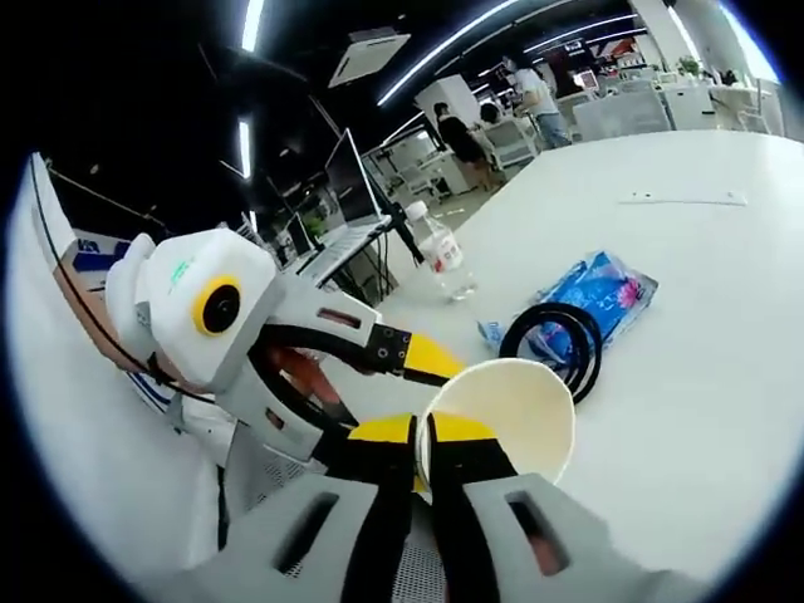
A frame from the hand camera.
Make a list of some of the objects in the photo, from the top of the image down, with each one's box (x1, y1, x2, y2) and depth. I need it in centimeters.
- white office chair: [484, 119, 539, 170]; 242.9 cm
- black computer monitor: [325, 129, 381, 222]; 67.0 cm
- white desk: [420, 151, 475, 195]; 411.4 cm
- white office chair: [399, 165, 438, 198]; 475.9 cm
- clear plastic bottle: [406, 201, 477, 302]; 39.9 cm
- black computer monitor: [286, 214, 313, 256]; 143.8 cm
- blue tissue pack: [479, 251, 658, 368]; 23.6 cm
- black cable coil: [499, 303, 603, 405]; 19.9 cm

